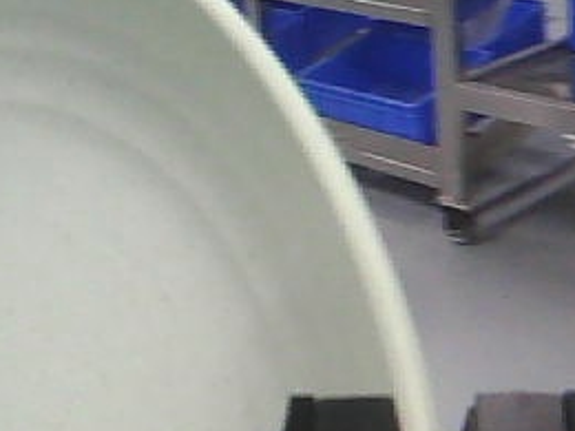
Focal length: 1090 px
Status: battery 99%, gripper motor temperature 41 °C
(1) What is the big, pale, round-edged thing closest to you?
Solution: A plate or shallow dish
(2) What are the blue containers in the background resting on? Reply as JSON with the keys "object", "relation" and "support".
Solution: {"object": "blue bins", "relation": "on", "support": "metal rack"}
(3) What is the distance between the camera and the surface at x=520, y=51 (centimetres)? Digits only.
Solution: 240.5
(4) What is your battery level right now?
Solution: 99%
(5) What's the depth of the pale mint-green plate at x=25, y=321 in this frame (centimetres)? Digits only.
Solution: 19.1
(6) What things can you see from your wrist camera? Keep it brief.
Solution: A plate, gripper tips, a metal rack, blue bins, grey floor
